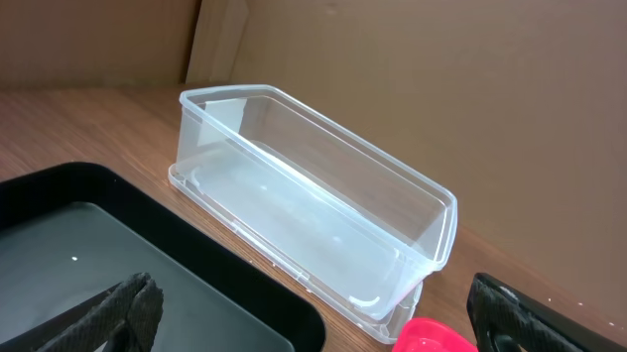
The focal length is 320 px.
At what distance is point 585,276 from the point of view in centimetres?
52.5

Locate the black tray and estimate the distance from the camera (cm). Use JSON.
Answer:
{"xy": [96, 256], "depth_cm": 26.3}

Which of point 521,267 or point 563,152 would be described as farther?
point 521,267

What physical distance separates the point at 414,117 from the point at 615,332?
0.452 meters

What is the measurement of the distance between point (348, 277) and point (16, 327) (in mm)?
266

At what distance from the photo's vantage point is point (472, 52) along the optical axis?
0.505 m

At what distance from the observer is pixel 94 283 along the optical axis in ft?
0.804

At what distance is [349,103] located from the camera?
0.622m

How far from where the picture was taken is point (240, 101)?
42.9 cm

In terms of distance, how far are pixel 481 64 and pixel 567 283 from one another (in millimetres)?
397

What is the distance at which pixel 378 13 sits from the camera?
0.551 m

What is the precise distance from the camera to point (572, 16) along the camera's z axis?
44.0 centimetres

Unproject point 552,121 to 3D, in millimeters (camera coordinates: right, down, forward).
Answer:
(364, -83, 485)

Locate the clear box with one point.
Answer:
(314,204)

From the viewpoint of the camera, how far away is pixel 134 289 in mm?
83

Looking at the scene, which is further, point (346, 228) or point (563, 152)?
point (563, 152)

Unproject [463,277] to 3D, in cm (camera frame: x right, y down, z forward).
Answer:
(21.2, 14.3, 45.0)

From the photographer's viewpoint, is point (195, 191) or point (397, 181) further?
point (397, 181)

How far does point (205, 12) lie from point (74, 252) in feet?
1.685
